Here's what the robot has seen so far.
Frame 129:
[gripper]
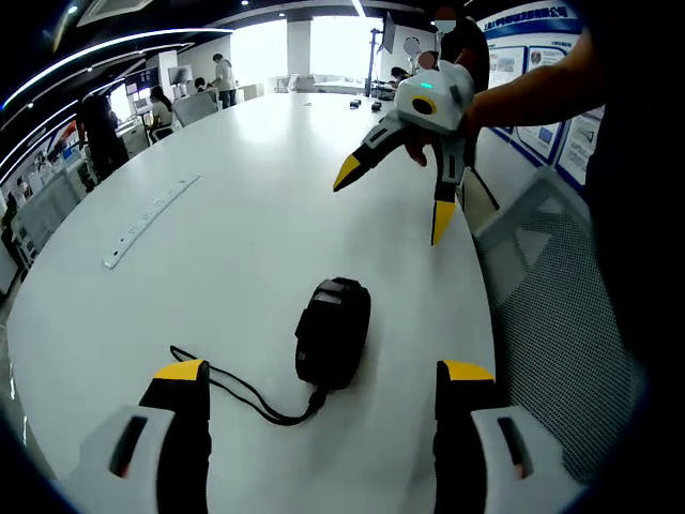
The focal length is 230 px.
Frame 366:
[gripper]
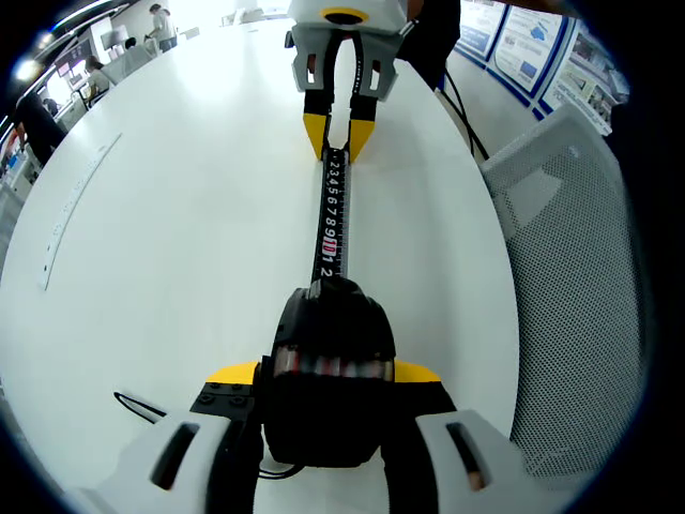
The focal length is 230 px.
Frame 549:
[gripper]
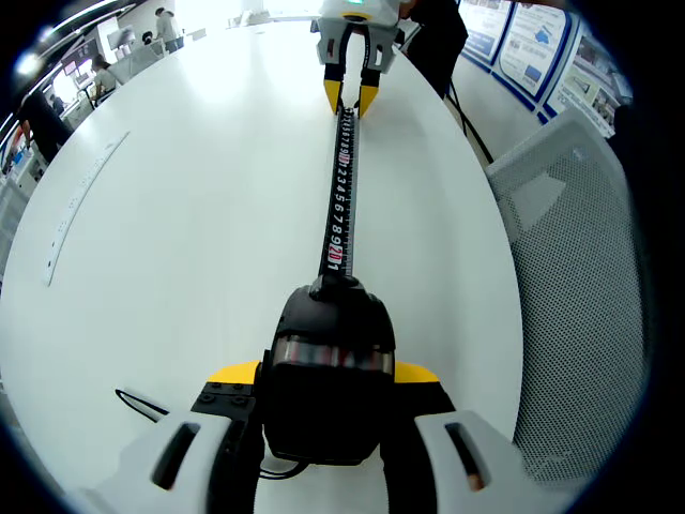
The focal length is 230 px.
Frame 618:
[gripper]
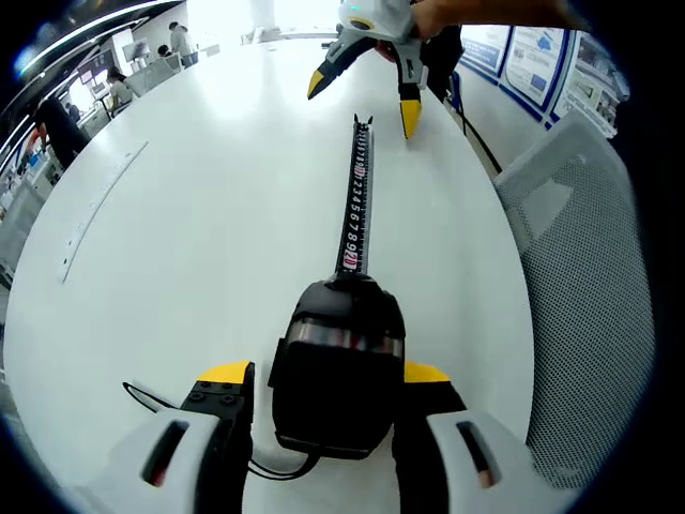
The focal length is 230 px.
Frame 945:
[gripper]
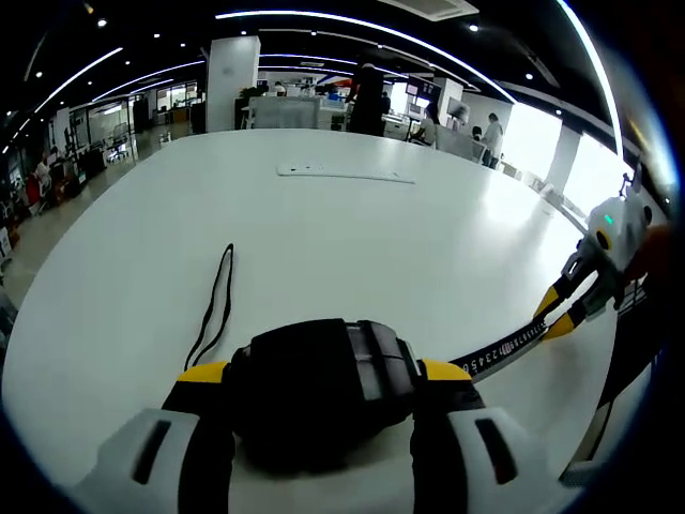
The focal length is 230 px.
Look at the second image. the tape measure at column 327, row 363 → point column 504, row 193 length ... 11.8 inches
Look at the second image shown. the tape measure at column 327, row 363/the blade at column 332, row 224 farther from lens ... the blade
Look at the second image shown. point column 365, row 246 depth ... 6.7 inches
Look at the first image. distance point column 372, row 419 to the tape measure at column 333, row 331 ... 4.0 inches
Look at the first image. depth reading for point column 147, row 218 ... 12.8 inches
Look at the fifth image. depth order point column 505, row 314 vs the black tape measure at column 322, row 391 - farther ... point column 505, row 314
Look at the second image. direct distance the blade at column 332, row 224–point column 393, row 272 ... 2.3 inches
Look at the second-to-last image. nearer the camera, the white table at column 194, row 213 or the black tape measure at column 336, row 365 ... the black tape measure
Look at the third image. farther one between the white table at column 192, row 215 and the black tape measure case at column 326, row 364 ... the white table
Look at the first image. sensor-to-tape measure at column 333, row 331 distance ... 5.5 inches
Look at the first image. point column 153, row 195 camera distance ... 15.1 inches
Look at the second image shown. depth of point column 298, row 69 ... 5.2 inches
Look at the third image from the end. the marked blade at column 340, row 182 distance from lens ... 7.4 inches
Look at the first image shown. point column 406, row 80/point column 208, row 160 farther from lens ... point column 208, row 160
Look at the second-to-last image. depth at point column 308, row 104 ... 12.0 inches
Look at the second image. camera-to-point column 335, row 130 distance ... 8.9 inches
